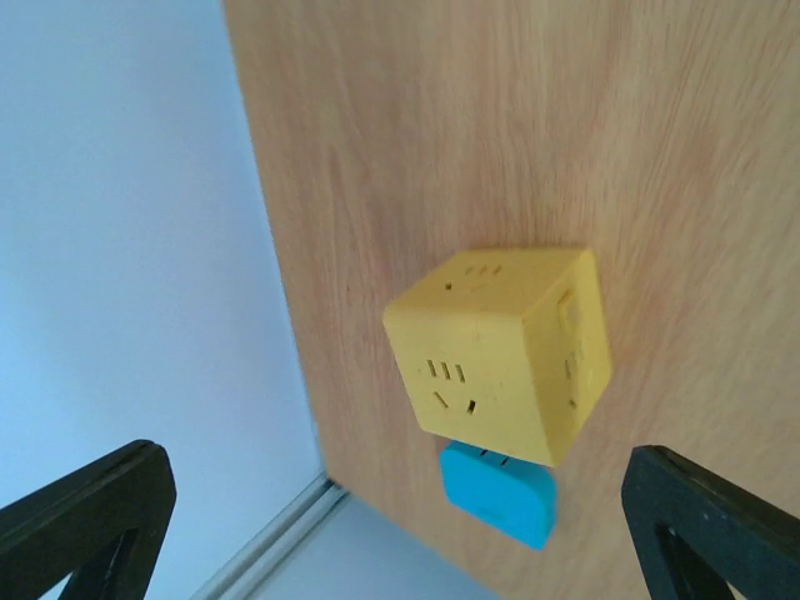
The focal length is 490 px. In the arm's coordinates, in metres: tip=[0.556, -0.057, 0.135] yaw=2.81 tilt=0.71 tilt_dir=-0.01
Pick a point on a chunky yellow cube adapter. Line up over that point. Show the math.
Chunky yellow cube adapter: at (498, 338)
Spot straight below the gripper: (625, 228)
Offset right in the image: about -0.013 m
Offset up in the image: about -0.018 m
Image right, in the arm's axes = (cos(yaw), sin(yaw)) = (cos(2.81), sin(2.81)) = (-0.946, 0.326)
Image up, in the arm's axes = (-sin(yaw), cos(yaw)) = (-0.326, -0.946)
Move = offset right * image right + offset up * image up = -0.013 * (-0.946, 0.326) + (-0.018) * (-0.326, -0.946) = (0.018, 0.013) m
Goal = tip + move = (0.556, -0.057) + (0.018, 0.013) = (0.574, -0.044) m
Length of the move = sqrt(0.018^2 + 0.013^2) = 0.022 m
Lined up before the move (within 0.02 m)? 0.022 >= 0.02, so no
